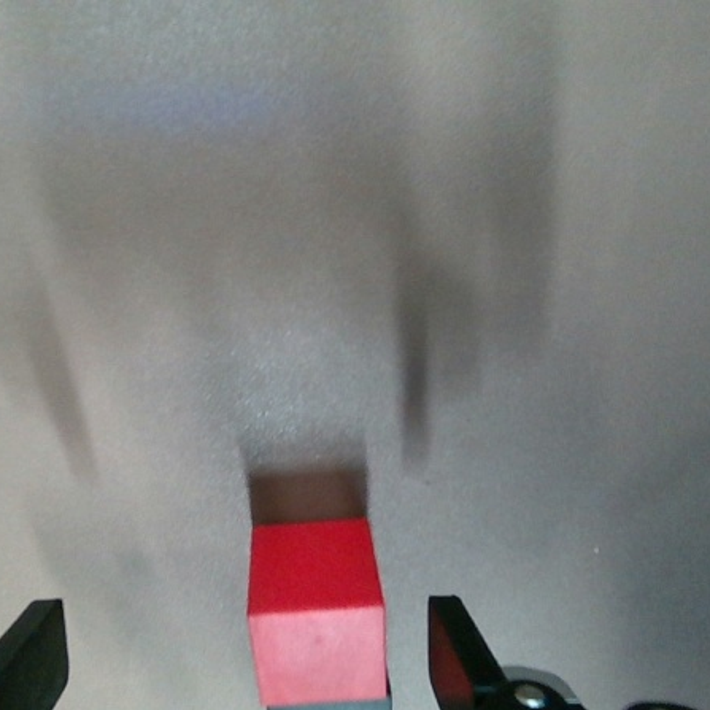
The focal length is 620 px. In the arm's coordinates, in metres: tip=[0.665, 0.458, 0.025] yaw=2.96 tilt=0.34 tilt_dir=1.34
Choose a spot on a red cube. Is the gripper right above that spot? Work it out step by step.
Red cube: at (316, 610)
Where the gripper would land: (247, 607)
Offset right in the picture ≈ 0.018 m
Offset up in the picture ≈ 0.008 m
Picture right, in the arm's axes = (cos(yaw), sin(yaw)) = (cos(2.96), sin(2.96)) = (-0.984, 0.181)
Picture up, in the arm's axes = (-sin(yaw), cos(yaw)) = (-0.181, -0.984)
Move = offset right × picture right + offset up × picture up = 0.018 × (-0.984, 0.181) + 0.008 × (-0.181, -0.984) = (-0.019, -0.005) m
Target = tip + move = (0.665, 0.458) + (-0.019, -0.005) = (0.646, 0.453) m
Distance to move = √((-0.019)² + (-0.005)²) = 0.01965 m
Lined up (within 0.02 m)? 0.01965 < 0.02, so yes
